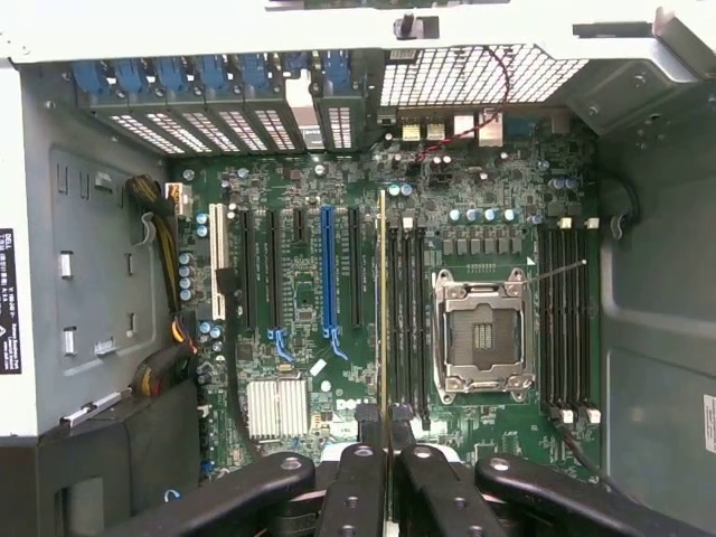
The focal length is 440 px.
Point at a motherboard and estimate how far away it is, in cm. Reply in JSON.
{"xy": [426, 282], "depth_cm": 33.8}
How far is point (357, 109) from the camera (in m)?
0.244
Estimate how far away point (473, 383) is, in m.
0.334
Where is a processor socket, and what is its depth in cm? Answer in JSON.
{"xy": [483, 330], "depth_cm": 33.6}
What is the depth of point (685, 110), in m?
0.231
